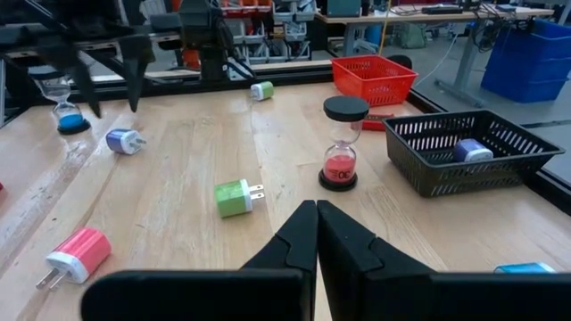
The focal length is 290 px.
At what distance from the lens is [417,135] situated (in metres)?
0.378

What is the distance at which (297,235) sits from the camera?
0.075 metres

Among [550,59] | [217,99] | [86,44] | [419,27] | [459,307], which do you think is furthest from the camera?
[419,27]

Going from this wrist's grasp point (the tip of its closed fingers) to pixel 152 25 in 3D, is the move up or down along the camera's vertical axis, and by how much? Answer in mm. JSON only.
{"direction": "up", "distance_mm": 176}

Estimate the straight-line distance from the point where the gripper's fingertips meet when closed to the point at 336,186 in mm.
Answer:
223

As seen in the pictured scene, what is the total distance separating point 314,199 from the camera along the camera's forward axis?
12.63 inches

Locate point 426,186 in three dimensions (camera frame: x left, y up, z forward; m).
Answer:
(-0.148, -0.027, 0.306)

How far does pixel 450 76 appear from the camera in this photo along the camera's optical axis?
2.875 m

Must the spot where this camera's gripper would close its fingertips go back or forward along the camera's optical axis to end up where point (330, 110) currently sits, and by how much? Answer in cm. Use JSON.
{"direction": "forward", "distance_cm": 17.6}

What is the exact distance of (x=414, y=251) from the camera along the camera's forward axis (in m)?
0.259

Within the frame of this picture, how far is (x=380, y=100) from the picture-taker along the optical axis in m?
0.515

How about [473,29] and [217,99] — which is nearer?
[217,99]

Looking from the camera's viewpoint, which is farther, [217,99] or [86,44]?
[217,99]

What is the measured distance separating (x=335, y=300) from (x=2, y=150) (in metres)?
0.552

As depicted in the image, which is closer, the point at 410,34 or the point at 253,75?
the point at 253,75

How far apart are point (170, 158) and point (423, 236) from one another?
0.324 m

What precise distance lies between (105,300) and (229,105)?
20.94 inches

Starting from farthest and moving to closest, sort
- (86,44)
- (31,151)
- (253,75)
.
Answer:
(253,75), (31,151), (86,44)

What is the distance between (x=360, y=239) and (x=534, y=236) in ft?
0.967

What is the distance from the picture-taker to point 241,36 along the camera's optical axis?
198.1cm

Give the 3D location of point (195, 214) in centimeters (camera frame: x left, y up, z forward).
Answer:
(9.6, -5.6, 30.4)

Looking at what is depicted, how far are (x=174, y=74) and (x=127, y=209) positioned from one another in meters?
0.404

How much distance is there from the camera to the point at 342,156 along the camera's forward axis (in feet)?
1.048

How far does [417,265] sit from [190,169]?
34.7 cm

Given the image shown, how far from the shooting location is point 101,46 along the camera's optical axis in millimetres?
321

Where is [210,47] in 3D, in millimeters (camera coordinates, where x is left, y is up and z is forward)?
(153, 226, 572)

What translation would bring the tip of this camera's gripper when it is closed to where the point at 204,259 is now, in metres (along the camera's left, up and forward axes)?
(0.084, -0.069, 0.147)
